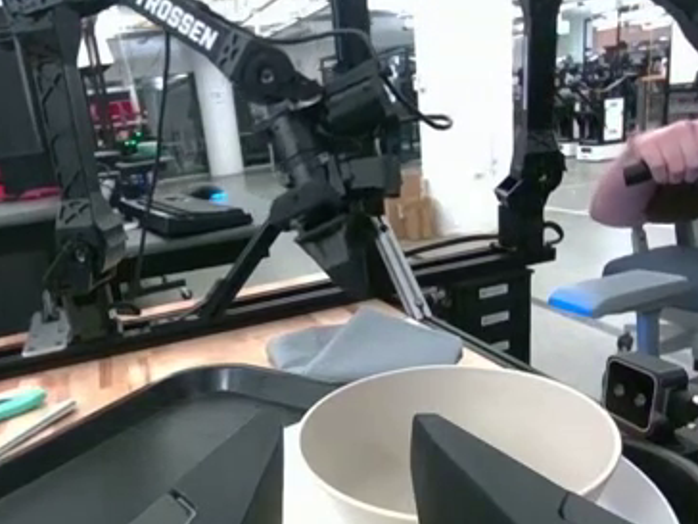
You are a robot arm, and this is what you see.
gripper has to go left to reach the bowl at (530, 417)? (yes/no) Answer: No
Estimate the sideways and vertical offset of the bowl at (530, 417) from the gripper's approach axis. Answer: Right by 5.4 inches, down by 5.0 inches
